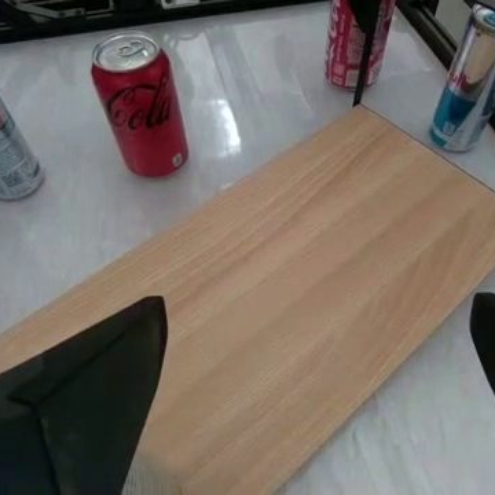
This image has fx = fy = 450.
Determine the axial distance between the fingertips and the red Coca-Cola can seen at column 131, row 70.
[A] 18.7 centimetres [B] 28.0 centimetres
B
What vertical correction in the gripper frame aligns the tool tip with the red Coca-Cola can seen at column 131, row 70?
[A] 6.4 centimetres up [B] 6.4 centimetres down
A
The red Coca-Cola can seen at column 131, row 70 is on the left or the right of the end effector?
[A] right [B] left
B
